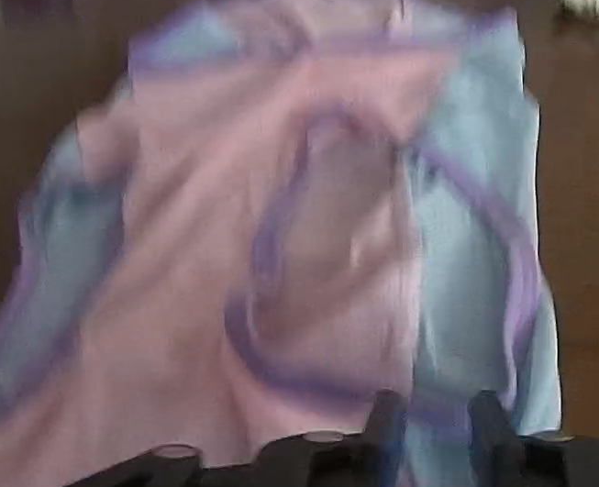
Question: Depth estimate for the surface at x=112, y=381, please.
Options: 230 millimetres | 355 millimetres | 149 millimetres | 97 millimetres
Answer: 230 millimetres

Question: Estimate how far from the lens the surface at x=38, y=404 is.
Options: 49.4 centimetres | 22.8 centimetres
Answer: 22.8 centimetres

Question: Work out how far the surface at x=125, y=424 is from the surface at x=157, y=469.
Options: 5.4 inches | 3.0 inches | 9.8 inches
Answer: 5.4 inches

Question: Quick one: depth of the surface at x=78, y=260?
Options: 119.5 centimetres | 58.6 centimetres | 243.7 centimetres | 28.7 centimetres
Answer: 28.7 centimetres

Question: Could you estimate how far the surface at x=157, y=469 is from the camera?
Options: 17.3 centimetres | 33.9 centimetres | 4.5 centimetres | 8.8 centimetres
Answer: 8.8 centimetres

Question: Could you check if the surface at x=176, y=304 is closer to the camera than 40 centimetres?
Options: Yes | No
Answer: Yes

